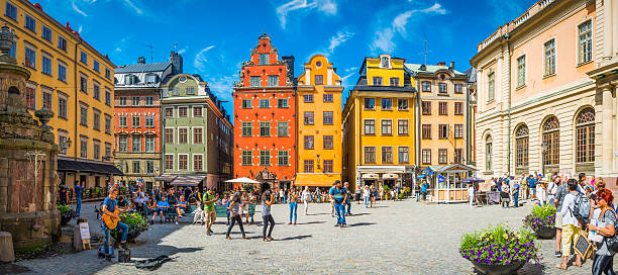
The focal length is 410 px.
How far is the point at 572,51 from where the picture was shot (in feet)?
81.1

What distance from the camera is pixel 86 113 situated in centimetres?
3953

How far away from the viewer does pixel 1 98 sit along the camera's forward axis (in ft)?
39.0

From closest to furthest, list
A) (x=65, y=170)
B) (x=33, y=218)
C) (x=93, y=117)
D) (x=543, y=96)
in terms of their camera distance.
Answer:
(x=33, y=218) < (x=543, y=96) < (x=65, y=170) < (x=93, y=117)

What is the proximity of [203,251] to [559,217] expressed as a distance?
31.0ft

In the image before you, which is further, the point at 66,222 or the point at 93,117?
the point at 93,117

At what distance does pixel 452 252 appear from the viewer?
36.6 ft

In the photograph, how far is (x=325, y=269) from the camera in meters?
9.36

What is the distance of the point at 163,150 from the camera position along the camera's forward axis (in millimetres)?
47688

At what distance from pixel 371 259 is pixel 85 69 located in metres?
38.6

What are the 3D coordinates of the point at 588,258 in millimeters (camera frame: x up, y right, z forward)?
(-2796, 6470, 9531)

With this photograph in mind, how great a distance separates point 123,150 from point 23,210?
130ft

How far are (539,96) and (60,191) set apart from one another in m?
30.5

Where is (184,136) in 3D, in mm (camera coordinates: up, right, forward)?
(59, -14479, 47750)

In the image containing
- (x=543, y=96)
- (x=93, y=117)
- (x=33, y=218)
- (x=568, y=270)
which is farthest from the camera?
(x=93, y=117)

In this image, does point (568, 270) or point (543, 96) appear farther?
point (543, 96)

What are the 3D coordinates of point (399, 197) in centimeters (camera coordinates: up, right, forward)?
(-607, 913, 4156)

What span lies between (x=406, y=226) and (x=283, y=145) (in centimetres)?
2966

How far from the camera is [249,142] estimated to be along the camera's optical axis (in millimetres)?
45844

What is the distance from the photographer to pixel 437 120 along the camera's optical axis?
4700 centimetres

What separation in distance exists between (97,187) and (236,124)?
15.1 m

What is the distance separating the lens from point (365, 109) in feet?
150

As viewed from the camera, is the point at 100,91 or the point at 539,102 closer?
the point at 539,102
